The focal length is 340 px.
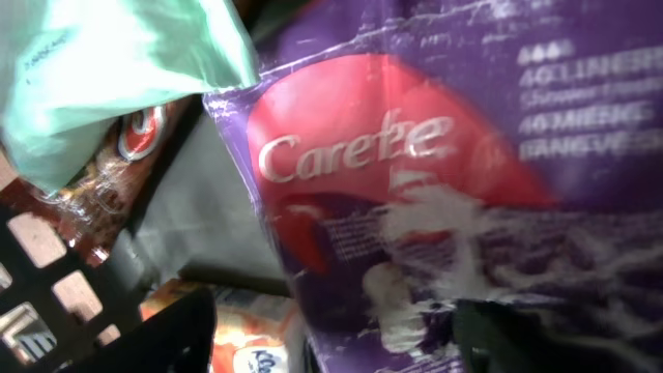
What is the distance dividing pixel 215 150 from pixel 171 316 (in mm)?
77

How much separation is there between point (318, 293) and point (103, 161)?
0.101 m

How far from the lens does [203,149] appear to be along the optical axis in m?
0.138

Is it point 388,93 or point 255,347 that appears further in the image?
point 255,347

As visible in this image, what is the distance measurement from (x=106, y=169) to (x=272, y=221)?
9.4cm

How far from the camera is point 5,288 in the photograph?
0.143m

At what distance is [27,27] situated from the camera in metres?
0.066

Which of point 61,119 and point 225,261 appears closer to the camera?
point 61,119

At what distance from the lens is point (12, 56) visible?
72 millimetres

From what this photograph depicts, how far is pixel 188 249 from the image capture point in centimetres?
16.5

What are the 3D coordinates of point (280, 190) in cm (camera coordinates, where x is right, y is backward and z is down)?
(-1.0, -6.4, 0.1)

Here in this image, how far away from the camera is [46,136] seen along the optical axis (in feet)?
0.265

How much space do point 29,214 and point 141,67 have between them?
0.147 m

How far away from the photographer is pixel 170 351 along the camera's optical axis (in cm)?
7.2

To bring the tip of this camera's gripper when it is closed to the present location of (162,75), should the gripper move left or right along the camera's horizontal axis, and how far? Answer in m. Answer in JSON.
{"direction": "left", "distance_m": 0.027}

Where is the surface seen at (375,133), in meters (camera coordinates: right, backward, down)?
(0.007, -0.057, -0.009)

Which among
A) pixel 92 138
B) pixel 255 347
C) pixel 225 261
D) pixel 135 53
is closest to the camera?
pixel 135 53

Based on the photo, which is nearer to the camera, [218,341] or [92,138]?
[92,138]

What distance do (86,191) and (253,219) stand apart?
6.6 centimetres

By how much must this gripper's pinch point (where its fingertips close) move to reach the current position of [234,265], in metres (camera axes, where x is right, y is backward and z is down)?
(-0.046, -0.064, 0.004)

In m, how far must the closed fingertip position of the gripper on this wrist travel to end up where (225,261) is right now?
0.083

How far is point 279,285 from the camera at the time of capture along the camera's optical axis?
15.5 centimetres

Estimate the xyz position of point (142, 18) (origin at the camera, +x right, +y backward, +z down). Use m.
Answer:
(-0.031, -0.053, -0.027)

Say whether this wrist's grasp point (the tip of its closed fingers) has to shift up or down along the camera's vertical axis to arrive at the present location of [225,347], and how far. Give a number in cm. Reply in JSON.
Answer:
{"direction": "down", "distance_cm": 3.4}

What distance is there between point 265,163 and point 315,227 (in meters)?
0.016

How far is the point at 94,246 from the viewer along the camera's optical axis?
0.155 meters

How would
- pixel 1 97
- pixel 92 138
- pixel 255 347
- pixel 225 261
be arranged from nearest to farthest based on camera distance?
1. pixel 1 97
2. pixel 92 138
3. pixel 255 347
4. pixel 225 261
